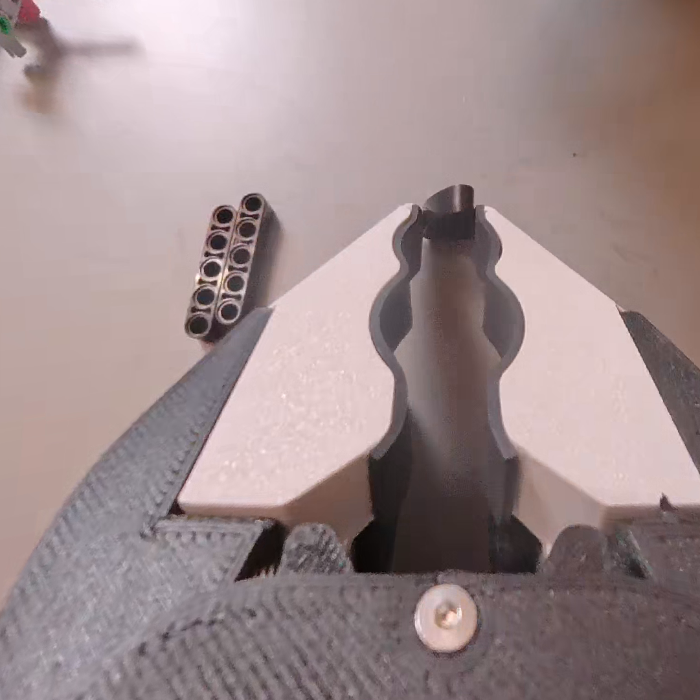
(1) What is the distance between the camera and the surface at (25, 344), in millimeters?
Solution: 169 mm
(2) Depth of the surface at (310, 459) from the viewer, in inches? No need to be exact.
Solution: 3 in
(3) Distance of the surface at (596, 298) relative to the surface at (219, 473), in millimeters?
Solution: 69 mm
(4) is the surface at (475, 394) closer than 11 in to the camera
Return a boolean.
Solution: True
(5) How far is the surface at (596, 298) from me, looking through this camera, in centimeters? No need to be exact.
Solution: 9 cm
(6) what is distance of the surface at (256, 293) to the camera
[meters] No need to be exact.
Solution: 0.16 m
